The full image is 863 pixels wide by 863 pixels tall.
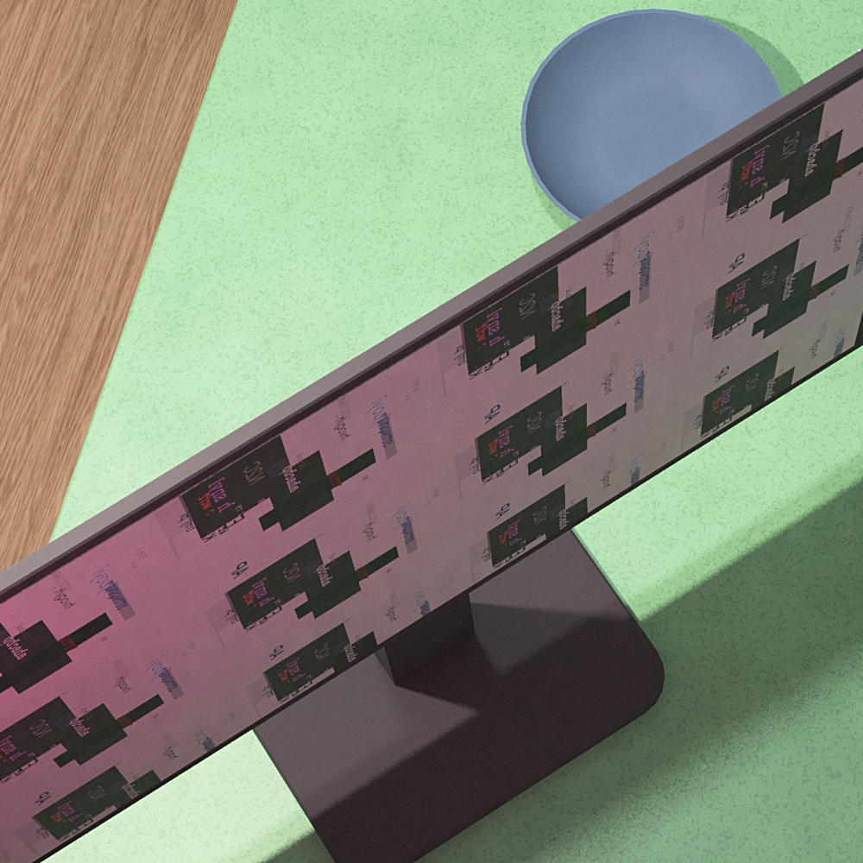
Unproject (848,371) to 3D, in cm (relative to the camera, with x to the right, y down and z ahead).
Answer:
(25.1, -3.6, 145.3)

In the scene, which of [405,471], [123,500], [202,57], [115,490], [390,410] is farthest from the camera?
[202,57]

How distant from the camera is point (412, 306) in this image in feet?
4.877

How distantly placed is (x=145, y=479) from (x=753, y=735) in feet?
1.289

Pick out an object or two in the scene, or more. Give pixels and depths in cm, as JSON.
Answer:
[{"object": "bowl", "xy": [635, 103], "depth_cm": 152.3}]

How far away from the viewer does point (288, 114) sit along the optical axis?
5.053 ft

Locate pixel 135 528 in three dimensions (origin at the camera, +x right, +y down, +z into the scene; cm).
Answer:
(-11.7, 3.8, 95.6)

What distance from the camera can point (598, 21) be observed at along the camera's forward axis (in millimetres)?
1513

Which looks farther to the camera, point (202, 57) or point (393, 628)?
point (202, 57)

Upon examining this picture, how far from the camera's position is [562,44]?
1.509m

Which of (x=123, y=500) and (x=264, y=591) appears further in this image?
(x=264, y=591)

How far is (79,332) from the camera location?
2.193 meters

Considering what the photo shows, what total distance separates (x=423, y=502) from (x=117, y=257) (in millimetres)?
1146

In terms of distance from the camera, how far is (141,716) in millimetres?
1148

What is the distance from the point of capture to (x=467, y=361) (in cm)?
101.0

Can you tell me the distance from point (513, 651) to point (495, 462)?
0.280 m

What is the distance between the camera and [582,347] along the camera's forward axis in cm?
107.5

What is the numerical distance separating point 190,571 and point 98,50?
4.446ft
